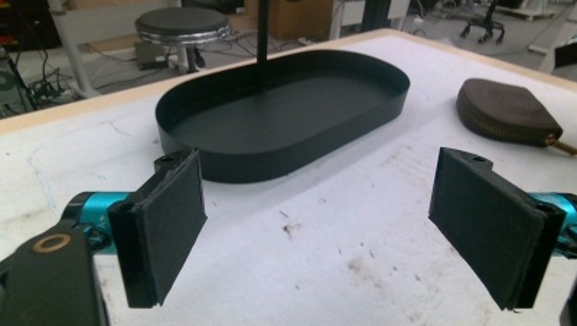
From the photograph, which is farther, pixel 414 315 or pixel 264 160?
pixel 264 160

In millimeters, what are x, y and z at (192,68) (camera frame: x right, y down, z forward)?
(-356, -351, 1154)

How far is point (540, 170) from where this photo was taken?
29.1cm

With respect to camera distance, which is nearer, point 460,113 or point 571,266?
point 571,266

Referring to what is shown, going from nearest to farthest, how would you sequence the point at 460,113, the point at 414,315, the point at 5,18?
the point at 414,315 → the point at 460,113 → the point at 5,18

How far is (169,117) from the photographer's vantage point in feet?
0.986

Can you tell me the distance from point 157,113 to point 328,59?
24.5 cm

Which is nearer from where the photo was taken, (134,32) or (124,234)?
(124,234)

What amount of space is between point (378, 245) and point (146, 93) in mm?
327

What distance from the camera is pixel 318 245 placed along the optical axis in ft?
0.671

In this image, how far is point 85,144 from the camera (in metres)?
0.276

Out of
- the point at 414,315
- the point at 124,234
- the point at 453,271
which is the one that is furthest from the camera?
the point at 453,271

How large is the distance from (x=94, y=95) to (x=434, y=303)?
5.794 feet

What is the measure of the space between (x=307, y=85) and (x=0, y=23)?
222.6 cm

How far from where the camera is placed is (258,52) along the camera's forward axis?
0.352 m

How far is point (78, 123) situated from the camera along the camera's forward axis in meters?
0.304

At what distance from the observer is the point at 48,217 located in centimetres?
20.9

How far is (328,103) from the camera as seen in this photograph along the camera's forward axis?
1.209 ft

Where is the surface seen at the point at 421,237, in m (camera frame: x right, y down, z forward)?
(0.093, 0.052, 0.217)

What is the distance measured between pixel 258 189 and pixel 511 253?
0.616 ft

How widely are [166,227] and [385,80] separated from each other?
1.239 ft

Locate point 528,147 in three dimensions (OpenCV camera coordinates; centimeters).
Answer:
(25.0, -1.6, 32.2)

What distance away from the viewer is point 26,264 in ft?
0.182
